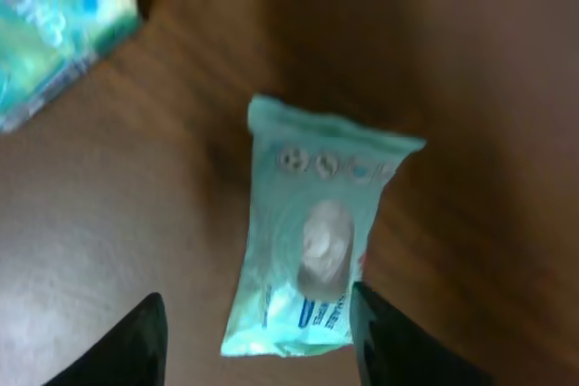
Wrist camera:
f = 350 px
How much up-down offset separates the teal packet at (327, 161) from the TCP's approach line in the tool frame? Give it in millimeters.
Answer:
18 up
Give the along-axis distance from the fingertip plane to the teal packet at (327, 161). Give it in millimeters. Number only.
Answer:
76
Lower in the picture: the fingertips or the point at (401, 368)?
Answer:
the point at (401, 368)
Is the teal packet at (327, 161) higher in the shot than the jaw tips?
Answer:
yes
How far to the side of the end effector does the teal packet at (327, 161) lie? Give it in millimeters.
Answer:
35 to the right
